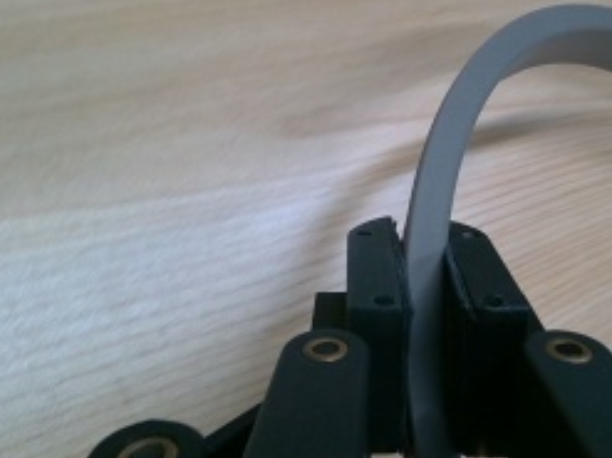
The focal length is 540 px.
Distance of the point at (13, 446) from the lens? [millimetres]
about 101mm
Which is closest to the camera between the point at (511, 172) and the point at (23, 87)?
the point at (23, 87)
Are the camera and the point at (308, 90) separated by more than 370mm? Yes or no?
no
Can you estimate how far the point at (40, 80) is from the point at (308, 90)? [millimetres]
about 64mm
